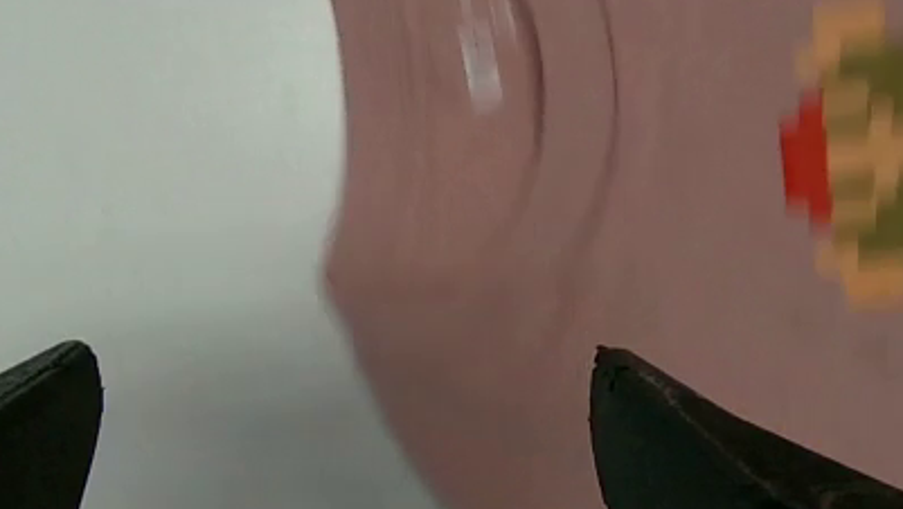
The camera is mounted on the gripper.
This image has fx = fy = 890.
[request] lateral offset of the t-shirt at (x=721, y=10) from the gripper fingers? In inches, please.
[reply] That's 4.6 inches to the right.
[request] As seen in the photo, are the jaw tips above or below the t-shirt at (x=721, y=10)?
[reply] The jaw tips appear below the t-shirt at (x=721, y=10) in the photo.
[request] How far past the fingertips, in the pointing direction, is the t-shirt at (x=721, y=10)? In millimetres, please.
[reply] The t-shirt at (x=721, y=10): 162 millimetres.
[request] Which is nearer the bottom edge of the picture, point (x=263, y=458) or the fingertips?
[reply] Point (x=263, y=458) is nearer the bottom of the picture than the fingertips.
